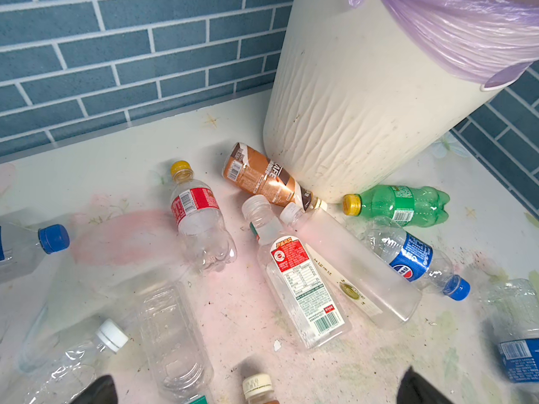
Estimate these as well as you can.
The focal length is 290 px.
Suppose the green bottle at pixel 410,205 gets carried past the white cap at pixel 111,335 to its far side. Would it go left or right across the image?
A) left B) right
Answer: A
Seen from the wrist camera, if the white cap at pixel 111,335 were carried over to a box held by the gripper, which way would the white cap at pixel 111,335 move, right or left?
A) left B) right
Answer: B
